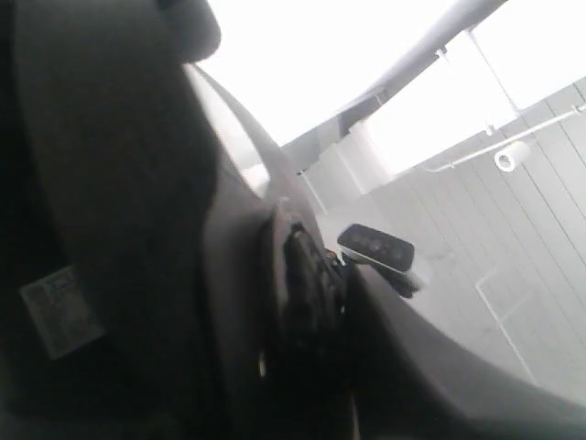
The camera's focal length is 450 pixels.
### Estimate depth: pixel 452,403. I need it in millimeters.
I'd say 57 mm.

